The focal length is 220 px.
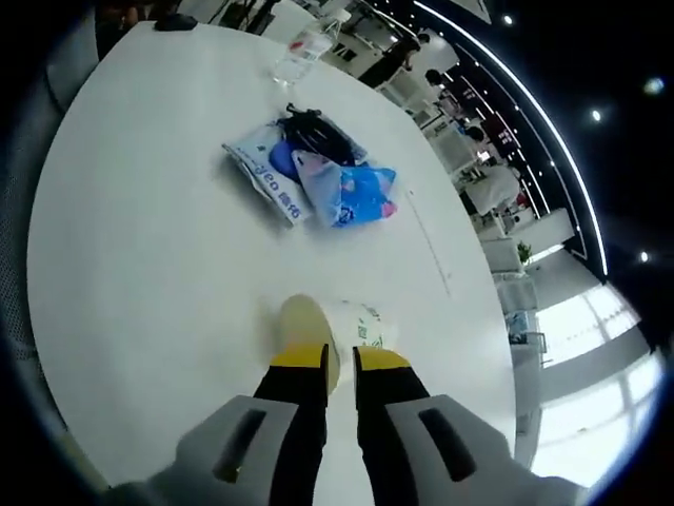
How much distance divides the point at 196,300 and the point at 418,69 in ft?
11.663

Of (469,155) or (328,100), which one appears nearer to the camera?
(328,100)

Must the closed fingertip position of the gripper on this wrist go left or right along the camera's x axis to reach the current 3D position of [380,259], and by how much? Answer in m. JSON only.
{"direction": "right", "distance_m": 0.041}

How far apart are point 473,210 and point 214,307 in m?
2.798

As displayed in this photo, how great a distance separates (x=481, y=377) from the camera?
0.406m

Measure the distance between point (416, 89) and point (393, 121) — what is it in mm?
2467

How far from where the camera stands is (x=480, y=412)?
1.162 ft

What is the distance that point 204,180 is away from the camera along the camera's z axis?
165 millimetres

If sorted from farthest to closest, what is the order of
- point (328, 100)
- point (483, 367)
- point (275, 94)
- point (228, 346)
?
1. point (483, 367)
2. point (328, 100)
3. point (275, 94)
4. point (228, 346)

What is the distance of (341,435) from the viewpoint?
0.498ft

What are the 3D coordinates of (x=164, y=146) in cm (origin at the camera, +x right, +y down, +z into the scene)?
(-16.4, -9.6, 14.2)

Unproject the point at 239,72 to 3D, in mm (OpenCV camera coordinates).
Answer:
(-164, -287, 248)

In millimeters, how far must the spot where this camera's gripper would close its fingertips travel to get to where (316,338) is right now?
26

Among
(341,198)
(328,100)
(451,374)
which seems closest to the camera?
(341,198)

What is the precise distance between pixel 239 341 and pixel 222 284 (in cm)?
4.4

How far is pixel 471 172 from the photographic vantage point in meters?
2.121

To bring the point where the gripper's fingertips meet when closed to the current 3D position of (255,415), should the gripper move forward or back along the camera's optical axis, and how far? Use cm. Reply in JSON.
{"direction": "back", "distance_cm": 7.7}

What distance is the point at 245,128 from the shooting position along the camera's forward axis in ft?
0.715

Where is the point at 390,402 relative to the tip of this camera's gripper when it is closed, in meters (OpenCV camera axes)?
(0.006, -0.003, -0.066)

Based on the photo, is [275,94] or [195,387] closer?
[195,387]

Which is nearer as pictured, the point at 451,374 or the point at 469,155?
the point at 451,374

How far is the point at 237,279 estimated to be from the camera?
157 millimetres

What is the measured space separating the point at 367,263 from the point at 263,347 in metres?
0.160

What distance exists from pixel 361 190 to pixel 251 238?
0.138 m

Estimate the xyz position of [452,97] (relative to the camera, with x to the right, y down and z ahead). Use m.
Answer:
(1.757, -2.382, 2.577)

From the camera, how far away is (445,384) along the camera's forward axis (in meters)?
0.289

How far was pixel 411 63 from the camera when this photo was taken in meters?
2.200
